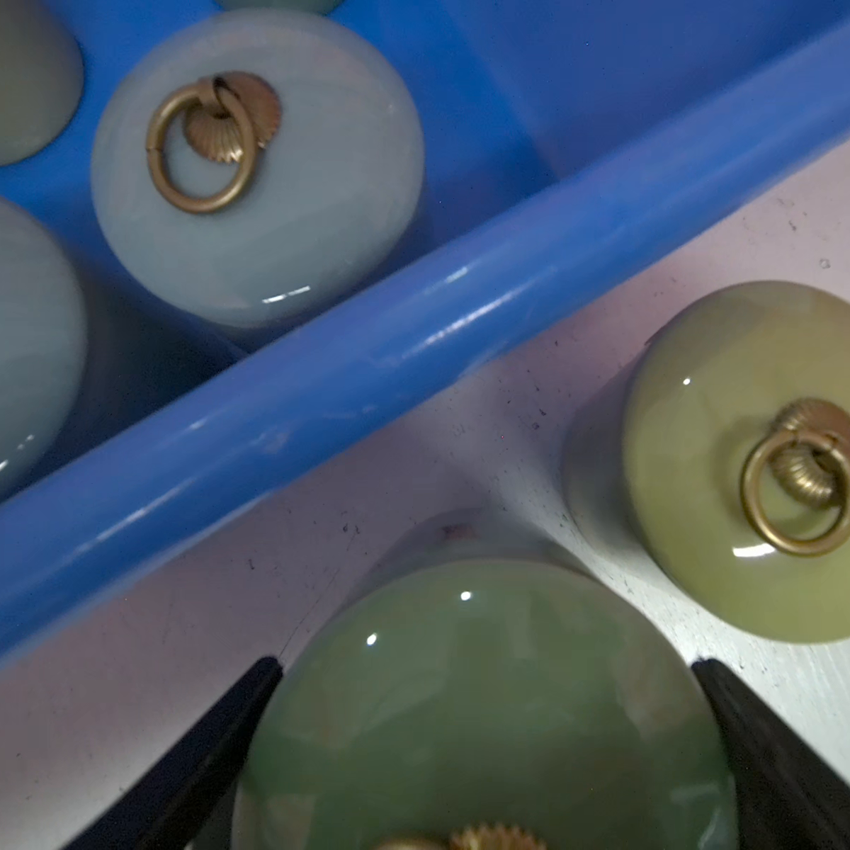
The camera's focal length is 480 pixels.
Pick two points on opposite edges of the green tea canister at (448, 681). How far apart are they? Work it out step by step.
True span ~ 6.7 cm
Opposite edges: (282, 681), (695, 681)
Span in pixels = 695 - 282 = 413 px
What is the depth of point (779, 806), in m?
0.067
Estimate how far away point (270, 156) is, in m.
0.105
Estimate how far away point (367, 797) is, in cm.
6.6
